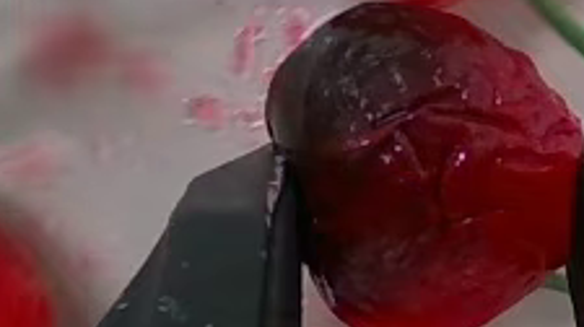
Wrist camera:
To pick up the cherry seen at (424,169), how wide is it across? Answer in a sentence.
Answer:
The real width of the cherry seen at (424,169) is roughly 2.6 cm.
What's the depth to the cherry seen at (424,169)? Answer in a sentence.
Answer:
The cherry seen at (424,169) is at a depth of 8.5 cm.
